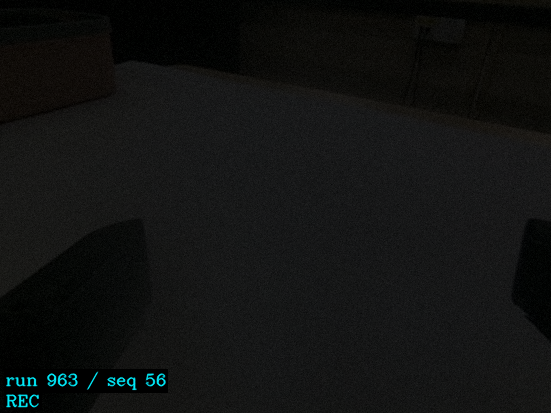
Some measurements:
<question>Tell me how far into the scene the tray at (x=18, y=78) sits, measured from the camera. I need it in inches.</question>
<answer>15.7</answer>
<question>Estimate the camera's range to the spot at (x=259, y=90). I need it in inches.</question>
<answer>20.0</answer>
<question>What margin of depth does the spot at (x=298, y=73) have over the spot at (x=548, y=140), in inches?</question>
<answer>48.2</answer>
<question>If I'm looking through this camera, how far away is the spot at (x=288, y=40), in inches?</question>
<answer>63.0</answer>
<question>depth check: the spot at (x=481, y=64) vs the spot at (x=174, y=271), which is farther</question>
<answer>spot at (x=481, y=64)</answer>
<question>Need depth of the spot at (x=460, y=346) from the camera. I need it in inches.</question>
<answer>6.7</answer>
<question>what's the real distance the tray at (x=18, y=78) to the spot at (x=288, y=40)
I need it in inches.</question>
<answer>54.0</answer>
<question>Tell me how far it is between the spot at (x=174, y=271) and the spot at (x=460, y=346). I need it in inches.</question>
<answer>6.1</answer>
